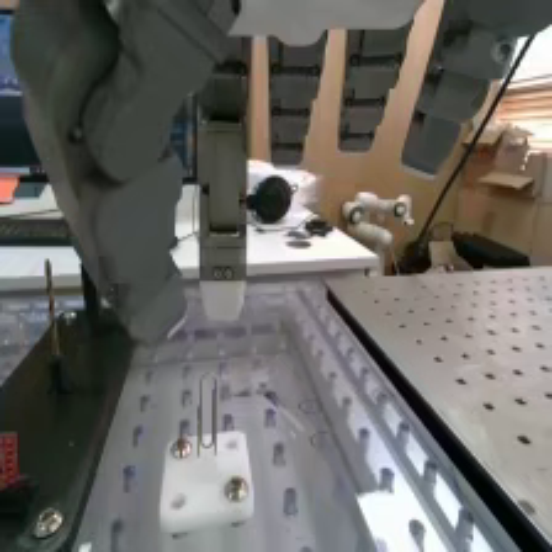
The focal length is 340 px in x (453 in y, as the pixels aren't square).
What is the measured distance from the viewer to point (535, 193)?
7.618 feet

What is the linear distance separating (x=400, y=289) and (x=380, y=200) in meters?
2.334

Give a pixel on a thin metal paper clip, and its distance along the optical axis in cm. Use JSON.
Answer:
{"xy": [208, 412], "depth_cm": 19.9}

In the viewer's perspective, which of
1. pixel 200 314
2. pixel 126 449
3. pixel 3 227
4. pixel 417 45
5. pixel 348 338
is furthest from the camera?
pixel 417 45

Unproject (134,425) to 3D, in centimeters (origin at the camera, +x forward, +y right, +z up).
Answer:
(18.8, -8.1, -6.3)

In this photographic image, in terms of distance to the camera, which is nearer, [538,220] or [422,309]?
[422,309]

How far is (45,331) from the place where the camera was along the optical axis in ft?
0.909

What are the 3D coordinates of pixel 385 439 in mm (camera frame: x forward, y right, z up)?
(185, 58, -68)

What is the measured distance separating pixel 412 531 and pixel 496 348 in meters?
0.183

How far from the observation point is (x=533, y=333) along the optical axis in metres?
0.296

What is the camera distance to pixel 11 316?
294mm

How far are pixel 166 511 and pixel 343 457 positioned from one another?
88 millimetres

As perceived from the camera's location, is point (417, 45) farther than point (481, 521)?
Yes

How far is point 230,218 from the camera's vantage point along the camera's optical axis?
12.5 centimetres

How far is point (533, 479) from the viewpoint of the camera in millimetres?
166

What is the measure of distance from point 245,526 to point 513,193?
117.40 inches

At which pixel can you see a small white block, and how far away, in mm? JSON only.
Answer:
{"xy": [198, 494], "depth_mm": 144}

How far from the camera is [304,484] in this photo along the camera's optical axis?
15.9 cm

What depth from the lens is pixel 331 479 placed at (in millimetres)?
162
